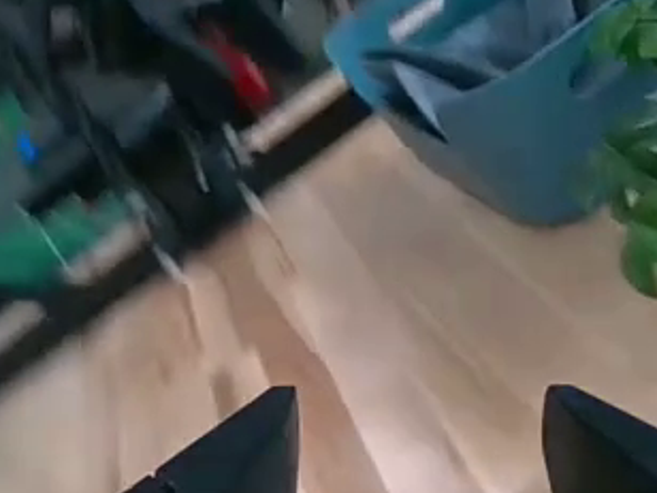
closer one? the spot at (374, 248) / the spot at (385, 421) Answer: the spot at (385, 421)
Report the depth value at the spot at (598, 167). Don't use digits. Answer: three hundred twenty-one millimetres
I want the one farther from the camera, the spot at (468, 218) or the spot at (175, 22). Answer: the spot at (468, 218)
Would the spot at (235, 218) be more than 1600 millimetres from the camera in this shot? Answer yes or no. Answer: no
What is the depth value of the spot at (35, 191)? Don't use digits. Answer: one thousand eighty-three millimetres
